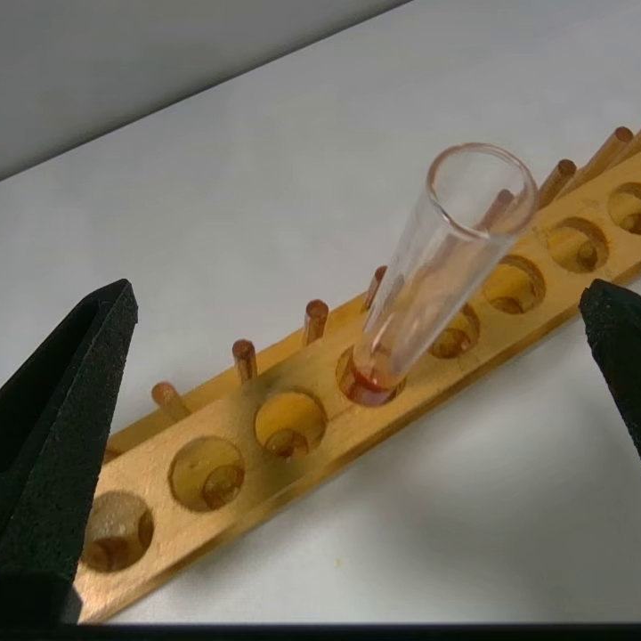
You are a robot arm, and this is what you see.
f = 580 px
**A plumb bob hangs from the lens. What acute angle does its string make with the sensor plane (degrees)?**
69

